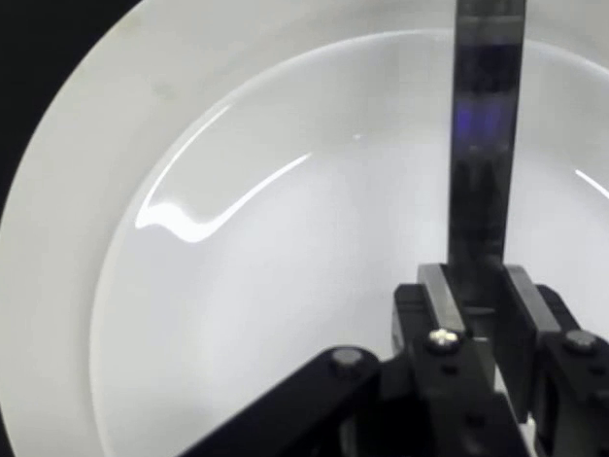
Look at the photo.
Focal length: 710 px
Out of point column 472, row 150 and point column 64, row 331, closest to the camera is point column 472, row 150.
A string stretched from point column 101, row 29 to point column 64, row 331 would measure 89 millimetres.
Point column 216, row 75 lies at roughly 192 millimetres from the camera.
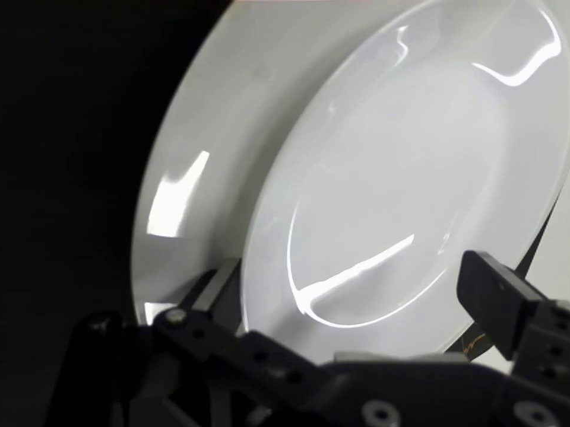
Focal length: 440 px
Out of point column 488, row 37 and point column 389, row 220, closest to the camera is point column 488, row 37.
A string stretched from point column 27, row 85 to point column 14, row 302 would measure 72 millimetres.
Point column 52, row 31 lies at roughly 111 millimetres from the camera.
